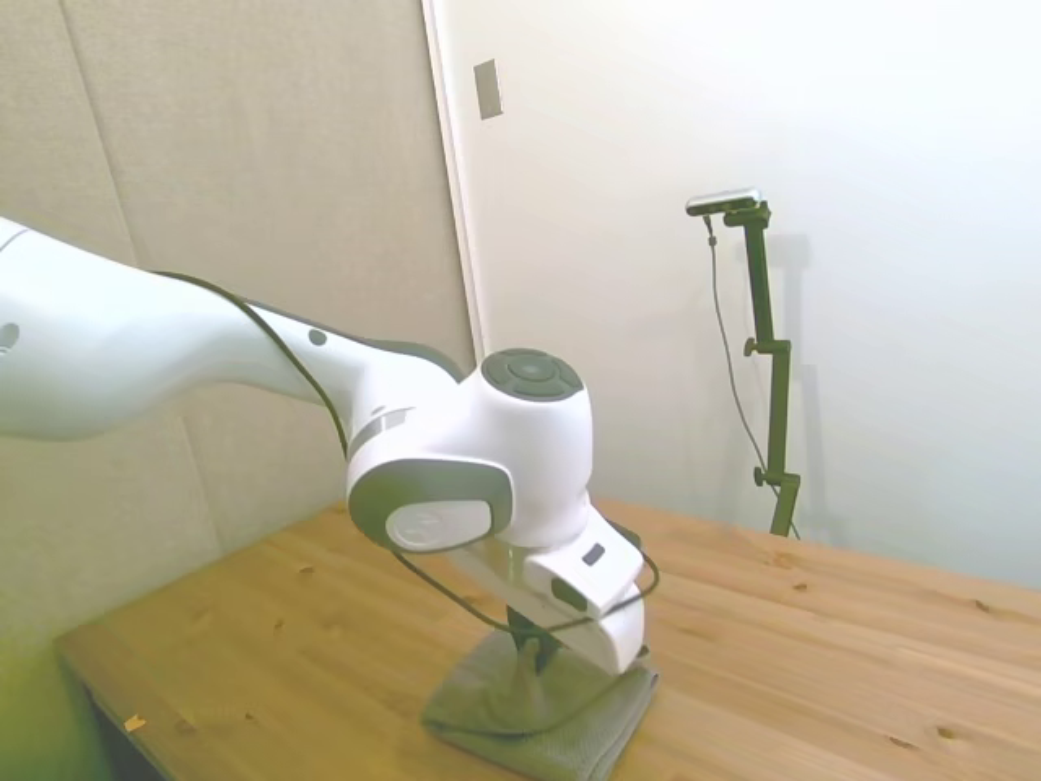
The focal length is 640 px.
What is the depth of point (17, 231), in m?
0.331
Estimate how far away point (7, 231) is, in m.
0.326
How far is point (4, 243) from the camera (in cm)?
31.9
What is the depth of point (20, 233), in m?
0.331
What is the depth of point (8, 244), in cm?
32.0
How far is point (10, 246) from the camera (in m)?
0.322
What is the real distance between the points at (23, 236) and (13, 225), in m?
0.008
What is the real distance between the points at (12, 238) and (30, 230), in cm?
1.8
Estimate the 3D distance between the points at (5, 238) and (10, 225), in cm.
1.6
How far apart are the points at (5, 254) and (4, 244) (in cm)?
0.5
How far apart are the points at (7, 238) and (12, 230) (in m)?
0.010
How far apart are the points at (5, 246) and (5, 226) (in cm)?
1.8
